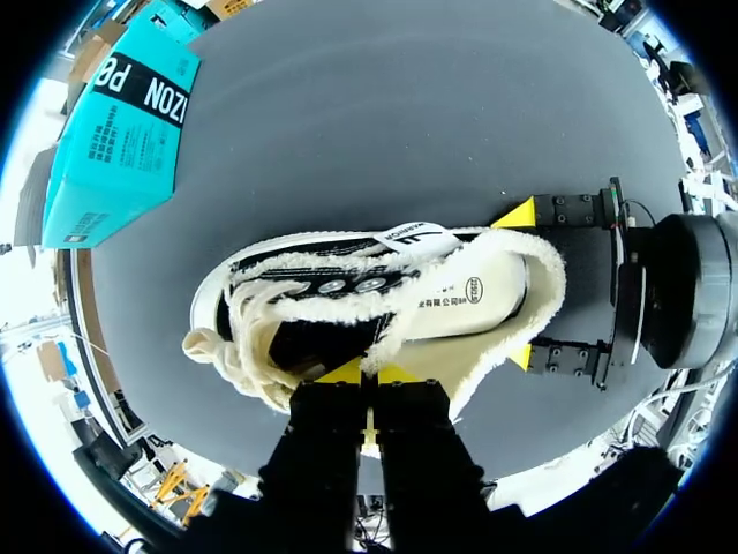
Checking: how far is the point at (431, 110) from my camera right now? No need to be exact.
approx. 0.16 m
What's farther from the viewpoint: the point at (183, 240) or the point at (408, 184)?
the point at (183, 240)
How far are the point at (408, 184) and the point at (272, 301) from each other? No need to be exact.
approx. 0.12 m
Need depth of the point at (496, 219) from the camera. No need to be exact.
approx. 0.16 m
